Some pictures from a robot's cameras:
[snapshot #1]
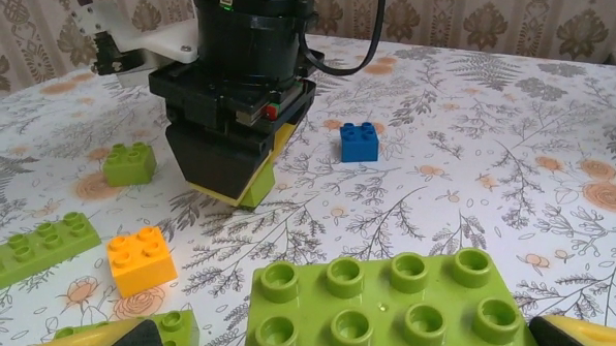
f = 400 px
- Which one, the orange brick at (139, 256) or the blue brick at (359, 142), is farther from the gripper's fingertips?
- the blue brick
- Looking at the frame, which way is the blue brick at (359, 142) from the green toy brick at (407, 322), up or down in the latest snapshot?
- up
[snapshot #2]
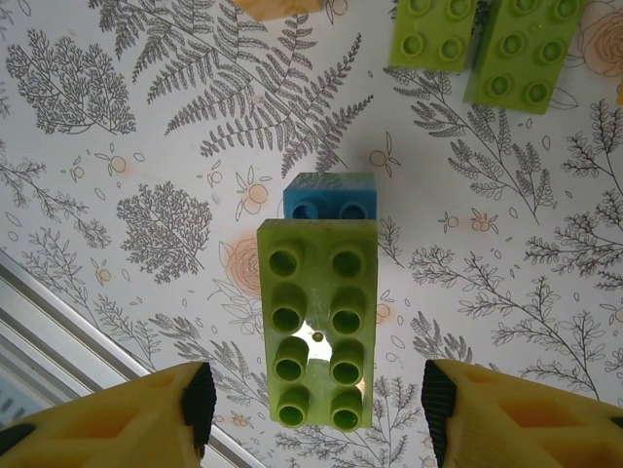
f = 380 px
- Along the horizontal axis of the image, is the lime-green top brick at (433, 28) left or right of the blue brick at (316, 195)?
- right
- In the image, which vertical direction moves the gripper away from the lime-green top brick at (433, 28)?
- down
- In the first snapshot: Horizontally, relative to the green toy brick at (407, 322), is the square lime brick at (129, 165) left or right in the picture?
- left
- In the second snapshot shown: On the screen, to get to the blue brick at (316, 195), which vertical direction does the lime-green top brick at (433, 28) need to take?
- down
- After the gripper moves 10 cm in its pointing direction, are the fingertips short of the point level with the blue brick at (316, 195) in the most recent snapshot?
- no
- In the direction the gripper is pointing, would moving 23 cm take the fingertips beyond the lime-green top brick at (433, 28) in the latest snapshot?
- yes
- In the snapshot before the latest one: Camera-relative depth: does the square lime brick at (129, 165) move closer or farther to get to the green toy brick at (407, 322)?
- closer
